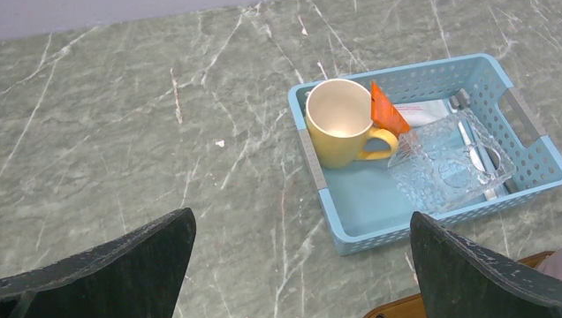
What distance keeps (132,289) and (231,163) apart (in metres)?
0.411

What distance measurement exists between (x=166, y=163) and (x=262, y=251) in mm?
174

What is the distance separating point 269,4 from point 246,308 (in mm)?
502

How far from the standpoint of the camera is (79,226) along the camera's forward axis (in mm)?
469

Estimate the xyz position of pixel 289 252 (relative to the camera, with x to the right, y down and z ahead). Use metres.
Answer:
(0.011, 0.111, 0.452)

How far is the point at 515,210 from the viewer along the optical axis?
0.480 metres

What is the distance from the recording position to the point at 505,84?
48.2cm

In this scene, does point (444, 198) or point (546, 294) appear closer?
point (546, 294)

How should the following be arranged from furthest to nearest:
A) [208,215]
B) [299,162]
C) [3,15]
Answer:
[3,15], [299,162], [208,215]

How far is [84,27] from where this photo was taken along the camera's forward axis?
63.8cm

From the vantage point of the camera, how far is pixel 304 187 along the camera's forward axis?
1.628 feet

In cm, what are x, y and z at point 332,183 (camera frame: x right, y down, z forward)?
(6.9, 3.2, 49.7)

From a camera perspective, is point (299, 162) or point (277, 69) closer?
point (299, 162)

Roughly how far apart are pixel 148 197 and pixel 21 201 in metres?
0.149

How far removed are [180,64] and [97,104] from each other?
0.428 feet

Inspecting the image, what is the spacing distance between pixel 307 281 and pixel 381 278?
0.088 meters

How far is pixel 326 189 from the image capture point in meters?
0.404

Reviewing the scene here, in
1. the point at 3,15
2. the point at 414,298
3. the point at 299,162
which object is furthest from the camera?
the point at 3,15

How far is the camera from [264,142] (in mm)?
531

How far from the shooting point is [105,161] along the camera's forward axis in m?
0.514

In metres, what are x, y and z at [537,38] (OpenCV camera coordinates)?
(0.463, -0.218, 0.651)

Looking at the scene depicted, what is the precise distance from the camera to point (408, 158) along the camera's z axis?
482 mm
